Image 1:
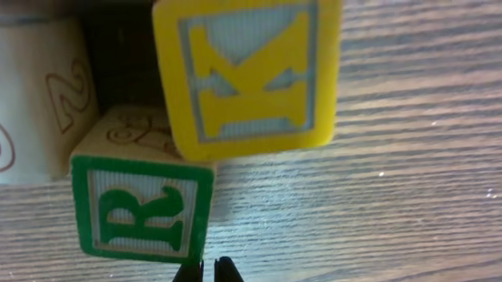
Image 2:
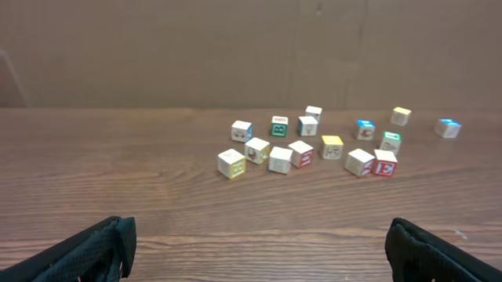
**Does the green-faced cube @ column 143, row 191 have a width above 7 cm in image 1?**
Nope.

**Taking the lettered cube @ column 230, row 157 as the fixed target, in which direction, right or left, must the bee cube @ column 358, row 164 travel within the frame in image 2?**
left

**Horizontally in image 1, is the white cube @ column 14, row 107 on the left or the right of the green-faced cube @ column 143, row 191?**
left

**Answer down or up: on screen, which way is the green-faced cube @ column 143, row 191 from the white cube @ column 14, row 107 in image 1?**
down

